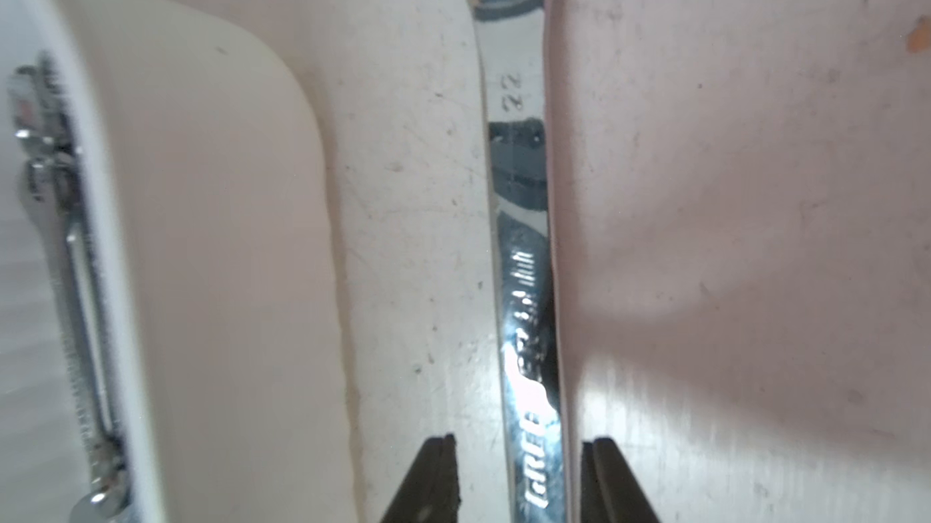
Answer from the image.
Query: if the hand moves 3 inches straight ahead, does it still fall short of the wrench at (525, 227)
Result: no
Query: wrist view, fingers at the wrench at (525, 227), up or down? Use a full sentence.
Result: For the fingers to point right at the wrench at (525, 227), the wrist-cam view says move up.
